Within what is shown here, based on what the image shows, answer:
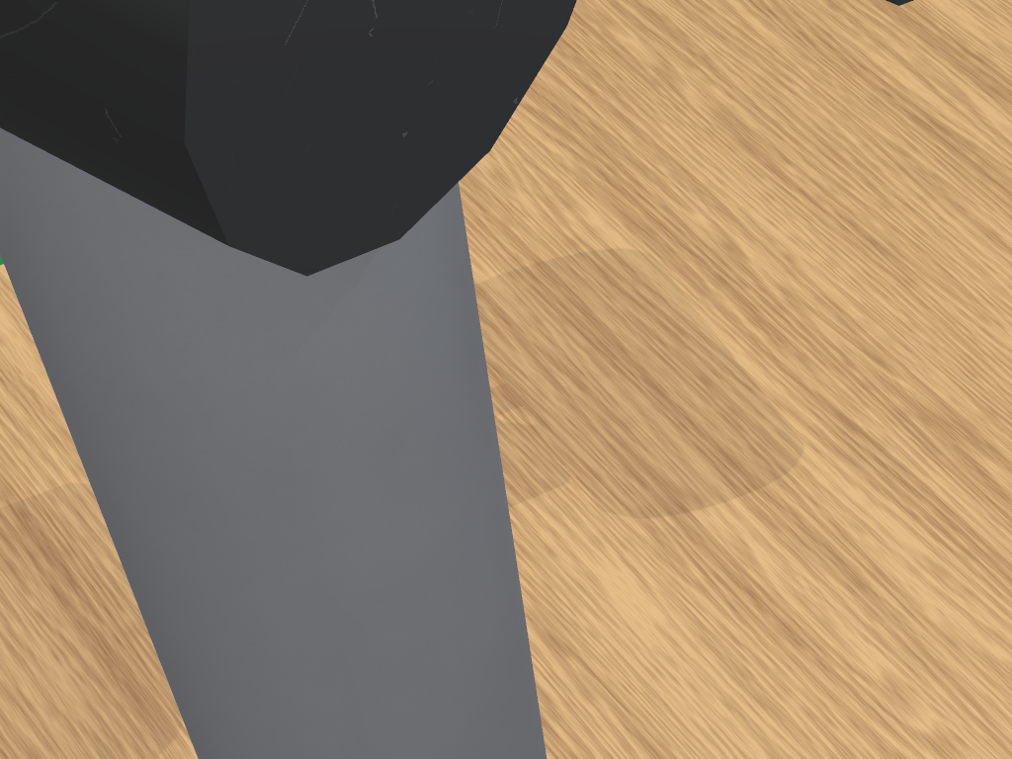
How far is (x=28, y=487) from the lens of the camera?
1087 millimetres

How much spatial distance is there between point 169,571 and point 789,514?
632 mm

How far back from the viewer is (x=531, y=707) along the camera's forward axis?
567 mm

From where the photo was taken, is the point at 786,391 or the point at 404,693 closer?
the point at 404,693

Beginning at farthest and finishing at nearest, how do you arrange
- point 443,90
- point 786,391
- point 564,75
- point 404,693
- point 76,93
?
point 564,75 > point 786,391 > point 404,693 > point 443,90 > point 76,93

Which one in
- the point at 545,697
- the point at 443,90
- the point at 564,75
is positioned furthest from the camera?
the point at 564,75

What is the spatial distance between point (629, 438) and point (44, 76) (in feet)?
2.601

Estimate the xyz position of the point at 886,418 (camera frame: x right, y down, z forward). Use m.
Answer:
(0.168, 0.017, 1.107)

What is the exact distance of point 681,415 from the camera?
3.641 feet

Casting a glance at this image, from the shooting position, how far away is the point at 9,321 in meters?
1.153

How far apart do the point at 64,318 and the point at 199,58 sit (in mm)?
112

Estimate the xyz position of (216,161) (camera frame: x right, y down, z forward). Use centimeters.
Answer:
(-3.7, -2.8, 31.7)

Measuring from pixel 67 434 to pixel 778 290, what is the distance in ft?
1.083

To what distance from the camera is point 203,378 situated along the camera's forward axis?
40.8cm

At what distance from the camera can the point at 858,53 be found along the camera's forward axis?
4.171ft

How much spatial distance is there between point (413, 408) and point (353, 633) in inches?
2.34

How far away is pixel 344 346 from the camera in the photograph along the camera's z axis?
41.1cm

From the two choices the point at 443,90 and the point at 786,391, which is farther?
the point at 786,391

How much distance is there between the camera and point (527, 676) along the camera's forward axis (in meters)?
0.556

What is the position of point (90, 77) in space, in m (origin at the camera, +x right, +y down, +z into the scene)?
(-0.052, -0.038, 0.313)

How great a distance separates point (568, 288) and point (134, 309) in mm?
775

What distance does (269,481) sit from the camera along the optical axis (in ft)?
1.418
